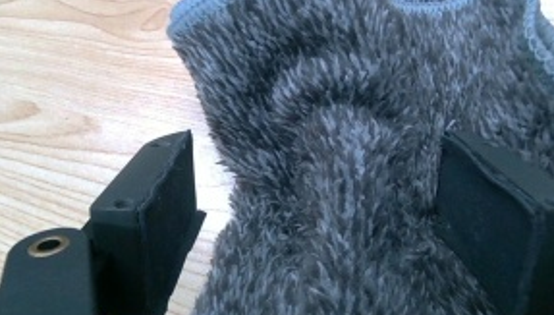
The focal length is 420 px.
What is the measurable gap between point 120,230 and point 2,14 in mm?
233

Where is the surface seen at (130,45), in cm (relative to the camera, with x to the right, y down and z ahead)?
(-6.9, -5.3, 19.7)

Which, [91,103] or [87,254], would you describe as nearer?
[87,254]

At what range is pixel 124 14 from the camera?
0.21 metres

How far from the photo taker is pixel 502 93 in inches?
4.46

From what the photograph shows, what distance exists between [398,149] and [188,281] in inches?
3.25

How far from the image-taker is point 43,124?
191mm

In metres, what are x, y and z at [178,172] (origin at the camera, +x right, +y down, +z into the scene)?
(-0.021, 0.003, 0.090)

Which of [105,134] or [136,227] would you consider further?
[105,134]

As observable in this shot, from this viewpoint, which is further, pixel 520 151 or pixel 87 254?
pixel 520 151

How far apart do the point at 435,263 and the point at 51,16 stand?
228mm

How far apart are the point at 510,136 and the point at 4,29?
25.4cm

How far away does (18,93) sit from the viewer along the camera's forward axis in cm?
20.5

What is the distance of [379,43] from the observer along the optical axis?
108mm

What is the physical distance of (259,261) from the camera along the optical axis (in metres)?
0.09

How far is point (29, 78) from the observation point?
0.21m

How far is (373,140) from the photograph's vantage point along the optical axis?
9.9 centimetres

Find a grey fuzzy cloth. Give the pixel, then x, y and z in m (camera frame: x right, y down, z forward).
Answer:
[377,143], at (0.024, -0.003, 0.099)
